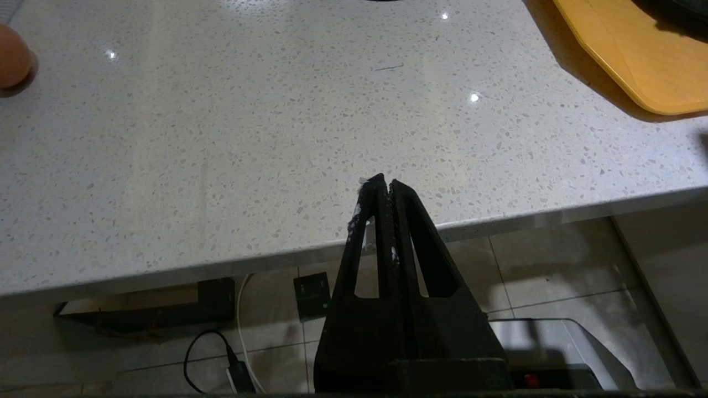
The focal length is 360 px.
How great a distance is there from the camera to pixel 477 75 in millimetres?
305

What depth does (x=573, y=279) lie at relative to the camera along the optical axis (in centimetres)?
103.0

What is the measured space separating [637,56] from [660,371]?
0.981 metres

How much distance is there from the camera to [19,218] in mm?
254

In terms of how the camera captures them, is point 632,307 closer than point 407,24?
No

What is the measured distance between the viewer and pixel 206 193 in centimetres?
26.0

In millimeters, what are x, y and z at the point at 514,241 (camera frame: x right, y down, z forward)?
(492, 113, 1103)

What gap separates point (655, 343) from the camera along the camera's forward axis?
3.086 ft

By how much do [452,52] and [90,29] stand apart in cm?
33.8

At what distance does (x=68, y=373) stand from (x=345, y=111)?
1020 mm

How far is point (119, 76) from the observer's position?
31.2 centimetres

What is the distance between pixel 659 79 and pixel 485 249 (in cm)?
84.6

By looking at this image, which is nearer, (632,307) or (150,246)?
(150,246)

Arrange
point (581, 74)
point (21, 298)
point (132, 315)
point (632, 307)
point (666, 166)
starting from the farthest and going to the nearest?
point (632, 307) > point (132, 315) > point (581, 74) > point (666, 166) > point (21, 298)

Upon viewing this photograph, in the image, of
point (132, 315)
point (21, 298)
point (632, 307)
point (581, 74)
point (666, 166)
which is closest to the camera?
point (21, 298)

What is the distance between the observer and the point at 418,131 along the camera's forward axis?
0.920ft

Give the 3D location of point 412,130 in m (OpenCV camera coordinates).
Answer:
(0.046, -0.058, 0.281)

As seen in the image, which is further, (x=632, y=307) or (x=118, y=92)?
(x=632, y=307)

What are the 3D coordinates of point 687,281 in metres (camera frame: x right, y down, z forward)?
(0.801, 0.185, 0.856)

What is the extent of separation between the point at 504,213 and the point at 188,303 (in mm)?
860

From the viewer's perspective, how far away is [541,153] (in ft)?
0.887

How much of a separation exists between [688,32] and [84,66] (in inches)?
21.18

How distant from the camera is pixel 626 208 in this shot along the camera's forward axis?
10.38 inches
